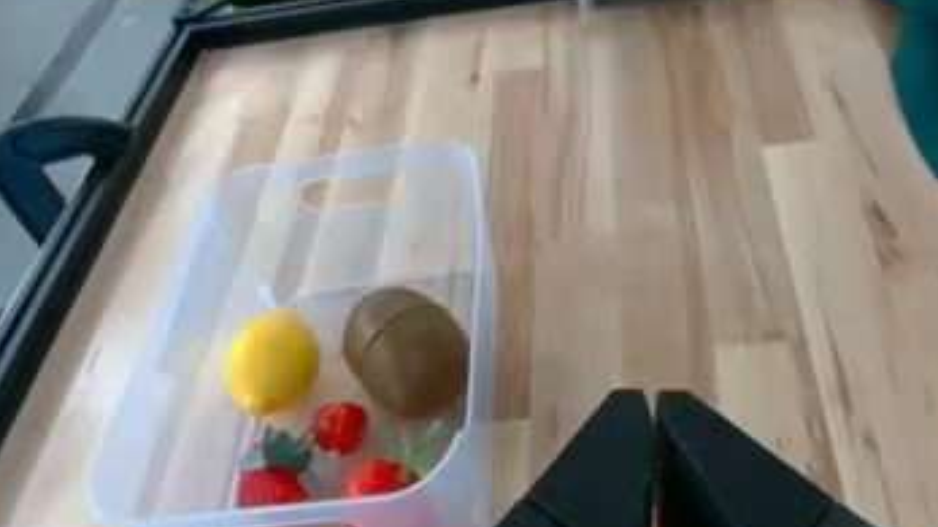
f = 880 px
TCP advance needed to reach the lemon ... 29.1 centimeters.
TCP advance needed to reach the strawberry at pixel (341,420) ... 26.9 centimeters.
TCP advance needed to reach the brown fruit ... 26.7 centimeters.
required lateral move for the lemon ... Left.
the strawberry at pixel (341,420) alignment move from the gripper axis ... 12.6 centimeters to the left, 14.5 centimeters down.
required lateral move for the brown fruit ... Left.
